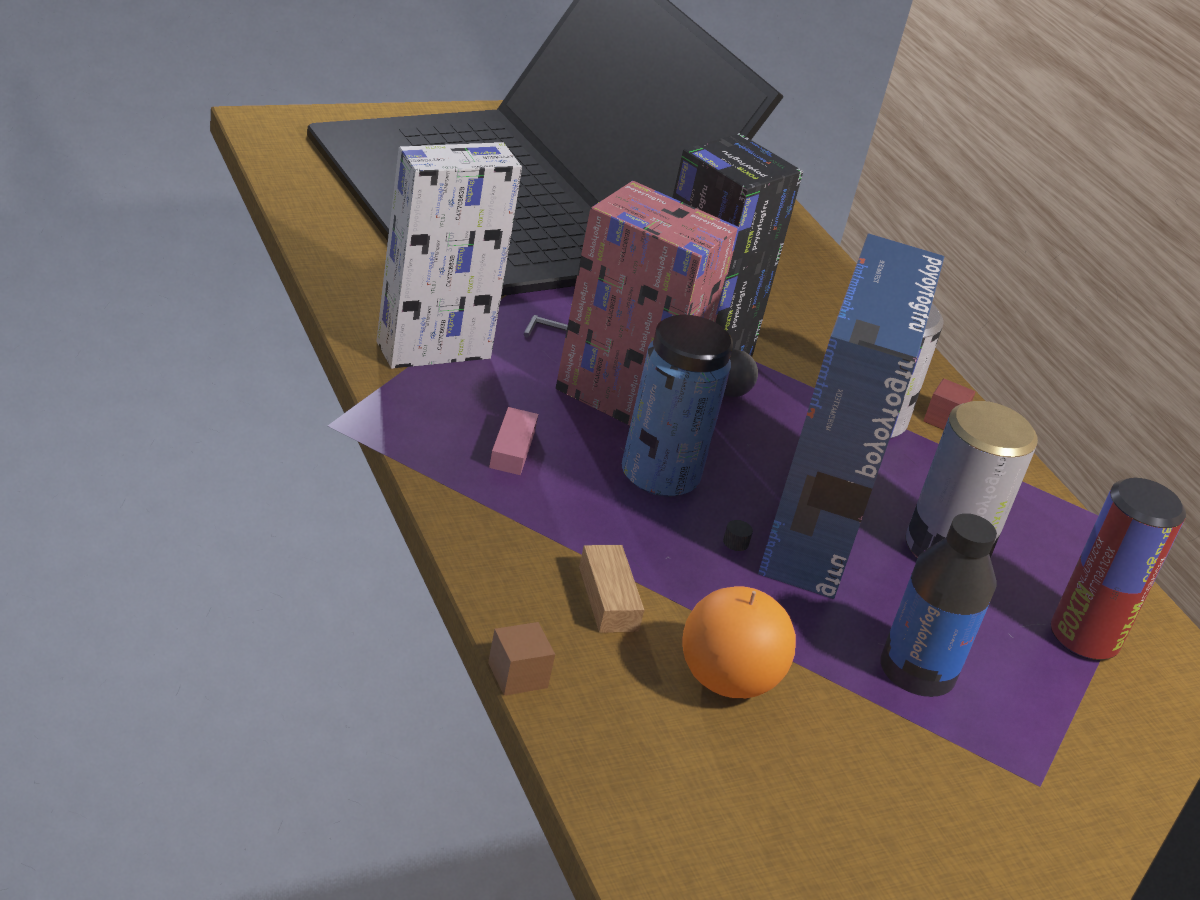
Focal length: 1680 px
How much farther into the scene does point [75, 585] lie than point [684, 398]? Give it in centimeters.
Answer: 105
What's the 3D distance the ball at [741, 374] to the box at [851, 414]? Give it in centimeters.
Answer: 26
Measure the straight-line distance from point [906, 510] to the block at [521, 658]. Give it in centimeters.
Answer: 40
